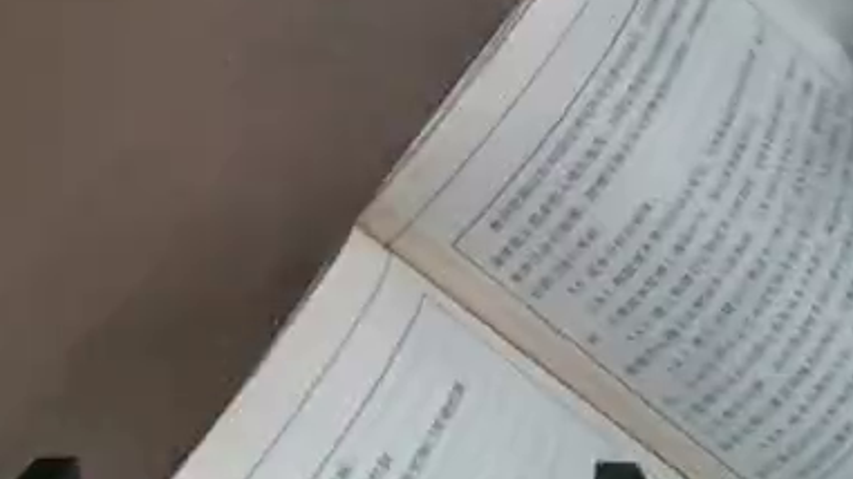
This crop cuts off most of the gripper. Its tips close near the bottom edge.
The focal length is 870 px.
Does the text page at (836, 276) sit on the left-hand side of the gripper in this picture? no
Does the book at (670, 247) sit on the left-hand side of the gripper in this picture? no
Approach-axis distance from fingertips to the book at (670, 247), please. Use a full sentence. The approach-axis offset between the TCP and the book at (670, 247) is 7.4 cm.
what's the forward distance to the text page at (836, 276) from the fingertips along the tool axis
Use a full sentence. In the pointing direction, the distance still to close between the jaws and the text page at (836, 276) is 8.1 cm.
